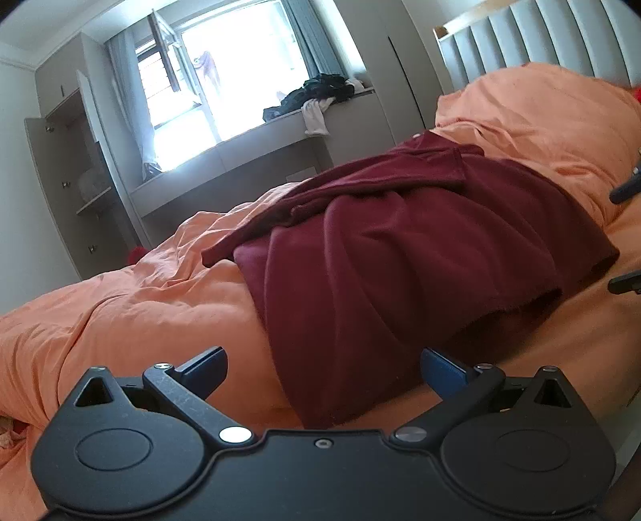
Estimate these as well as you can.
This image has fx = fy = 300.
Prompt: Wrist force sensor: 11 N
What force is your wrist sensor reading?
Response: My wrist force sensor reads 11 N.

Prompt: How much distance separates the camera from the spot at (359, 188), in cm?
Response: 26.7 cm

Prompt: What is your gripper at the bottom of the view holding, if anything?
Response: My gripper isn't holding anything.

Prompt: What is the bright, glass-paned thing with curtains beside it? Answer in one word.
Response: Window

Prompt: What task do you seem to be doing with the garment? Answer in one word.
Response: Folding

